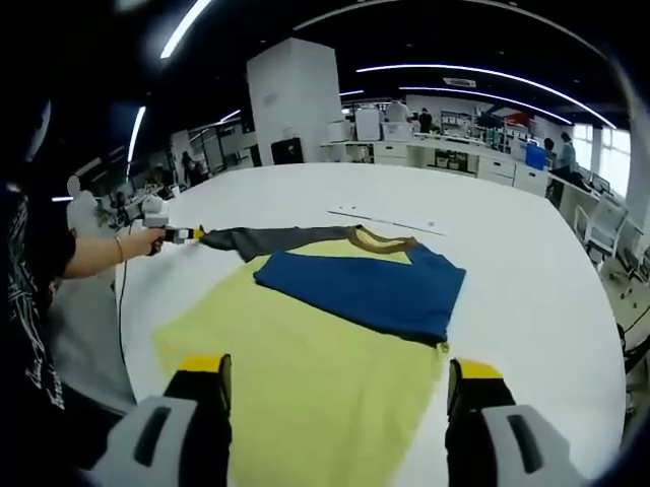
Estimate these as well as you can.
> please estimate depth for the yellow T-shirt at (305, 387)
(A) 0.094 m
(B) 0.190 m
B
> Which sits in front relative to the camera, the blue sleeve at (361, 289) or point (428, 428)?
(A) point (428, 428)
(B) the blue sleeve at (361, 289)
A
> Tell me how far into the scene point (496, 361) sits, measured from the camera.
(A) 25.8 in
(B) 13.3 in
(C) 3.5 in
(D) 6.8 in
D
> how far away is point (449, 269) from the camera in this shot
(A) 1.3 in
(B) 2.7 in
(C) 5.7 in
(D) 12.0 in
D
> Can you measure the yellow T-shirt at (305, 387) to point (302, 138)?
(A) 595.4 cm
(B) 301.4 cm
B
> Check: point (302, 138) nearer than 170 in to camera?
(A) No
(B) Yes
B
